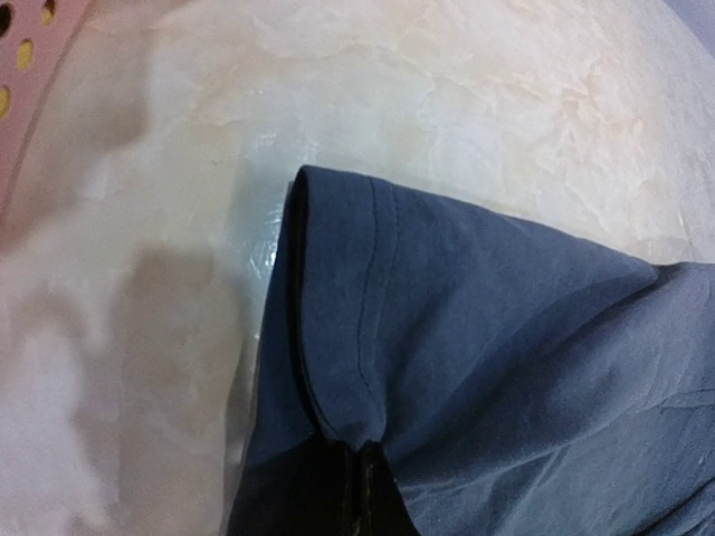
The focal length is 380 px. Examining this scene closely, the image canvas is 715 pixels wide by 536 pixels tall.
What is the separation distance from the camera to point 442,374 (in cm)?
10.8

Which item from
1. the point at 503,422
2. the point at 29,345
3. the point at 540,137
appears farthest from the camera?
the point at 540,137

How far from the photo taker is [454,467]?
106 mm

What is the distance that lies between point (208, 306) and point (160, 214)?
0.095 ft

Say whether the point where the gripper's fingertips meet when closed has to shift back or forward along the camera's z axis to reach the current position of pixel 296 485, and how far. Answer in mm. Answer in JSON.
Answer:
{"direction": "back", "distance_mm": 23}

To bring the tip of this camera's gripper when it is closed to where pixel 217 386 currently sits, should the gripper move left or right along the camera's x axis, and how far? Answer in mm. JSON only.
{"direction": "left", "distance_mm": 38}

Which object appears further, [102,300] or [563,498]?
[563,498]

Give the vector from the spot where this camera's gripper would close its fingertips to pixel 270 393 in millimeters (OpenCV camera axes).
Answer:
(-23, -18, 3)

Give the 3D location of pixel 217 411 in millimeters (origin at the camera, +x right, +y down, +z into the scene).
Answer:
(-38, 42, 96)

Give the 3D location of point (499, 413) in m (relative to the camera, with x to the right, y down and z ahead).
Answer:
(0.048, 0.050, 0.112)

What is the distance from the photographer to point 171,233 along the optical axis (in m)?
0.096

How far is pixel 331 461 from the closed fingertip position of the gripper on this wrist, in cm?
1.7

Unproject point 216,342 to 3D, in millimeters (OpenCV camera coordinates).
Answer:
(-38, 22, 97)

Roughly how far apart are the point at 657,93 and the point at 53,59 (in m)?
0.326

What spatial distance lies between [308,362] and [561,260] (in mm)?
95

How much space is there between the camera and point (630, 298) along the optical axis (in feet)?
0.451

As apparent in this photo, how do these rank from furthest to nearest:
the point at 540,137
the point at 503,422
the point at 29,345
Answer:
1. the point at 540,137
2. the point at 503,422
3. the point at 29,345

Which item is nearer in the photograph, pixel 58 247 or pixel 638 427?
pixel 58 247

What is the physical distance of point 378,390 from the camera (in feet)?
0.338

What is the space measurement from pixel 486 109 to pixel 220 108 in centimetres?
9.6

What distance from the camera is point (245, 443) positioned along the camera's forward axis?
9.7 centimetres

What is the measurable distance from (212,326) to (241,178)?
0.139ft

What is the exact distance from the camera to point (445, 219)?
0.109m

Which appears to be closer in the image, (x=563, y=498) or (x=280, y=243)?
(x=280, y=243)

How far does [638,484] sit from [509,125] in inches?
7.98

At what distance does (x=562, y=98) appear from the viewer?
14.8 cm

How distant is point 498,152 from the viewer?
5.19 inches
